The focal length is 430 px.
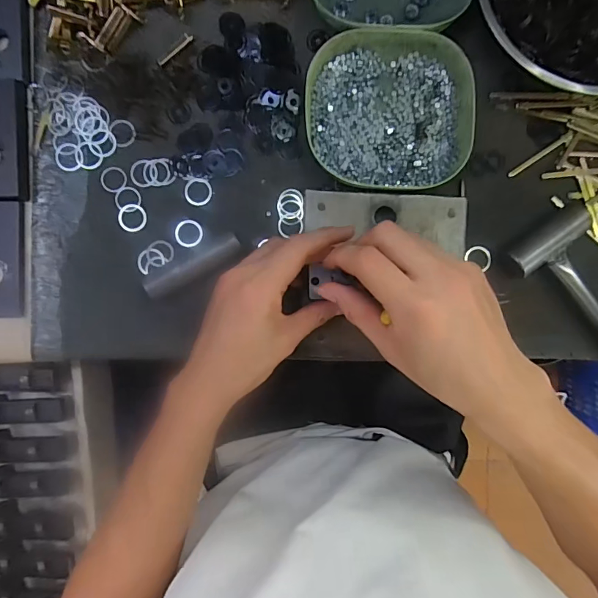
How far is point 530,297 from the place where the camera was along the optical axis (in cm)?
40.4

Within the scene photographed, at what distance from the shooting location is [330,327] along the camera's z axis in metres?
0.39

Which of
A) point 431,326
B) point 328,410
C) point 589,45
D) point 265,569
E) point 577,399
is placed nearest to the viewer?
point 431,326

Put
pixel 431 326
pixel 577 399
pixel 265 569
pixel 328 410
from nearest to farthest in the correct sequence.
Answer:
pixel 431 326
pixel 265 569
pixel 328 410
pixel 577 399

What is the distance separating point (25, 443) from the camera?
537mm

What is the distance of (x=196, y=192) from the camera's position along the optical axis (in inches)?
15.97

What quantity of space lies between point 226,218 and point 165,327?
121 mm

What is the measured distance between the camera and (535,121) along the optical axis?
0.41 metres

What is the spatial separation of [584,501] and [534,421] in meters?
0.09

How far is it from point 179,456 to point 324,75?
14.02 inches

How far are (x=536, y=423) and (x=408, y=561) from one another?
127 millimetres

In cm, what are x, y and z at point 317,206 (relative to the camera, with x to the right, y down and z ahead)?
(1.7, -8.4, 38.9)

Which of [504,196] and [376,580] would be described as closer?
[376,580]

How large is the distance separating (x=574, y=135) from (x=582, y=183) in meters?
0.05

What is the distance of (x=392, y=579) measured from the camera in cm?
27.4

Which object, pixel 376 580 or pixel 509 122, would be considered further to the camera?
pixel 509 122

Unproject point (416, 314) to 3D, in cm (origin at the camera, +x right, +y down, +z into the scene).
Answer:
(7.0, 0.9, 25.6)

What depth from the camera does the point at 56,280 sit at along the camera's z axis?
402mm

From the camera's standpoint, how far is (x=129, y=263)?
15.82 inches

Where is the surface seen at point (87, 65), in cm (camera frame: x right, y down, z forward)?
(-19.5, -21.5, 39.6)

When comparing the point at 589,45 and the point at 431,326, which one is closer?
the point at 431,326

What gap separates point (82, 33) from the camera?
379mm

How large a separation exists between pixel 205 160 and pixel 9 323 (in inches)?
9.34
